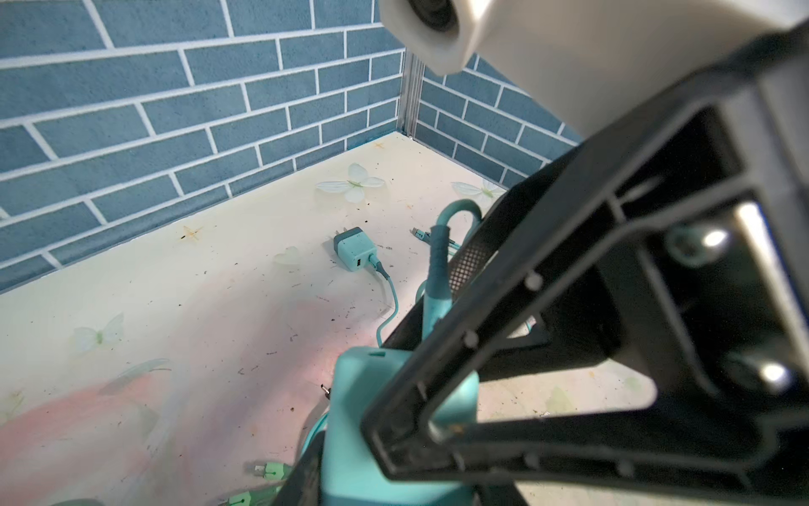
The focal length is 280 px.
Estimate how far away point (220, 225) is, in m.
0.396
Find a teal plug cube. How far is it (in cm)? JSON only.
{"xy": [355, 248], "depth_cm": 36.6}
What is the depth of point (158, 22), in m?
0.301
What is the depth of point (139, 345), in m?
0.282
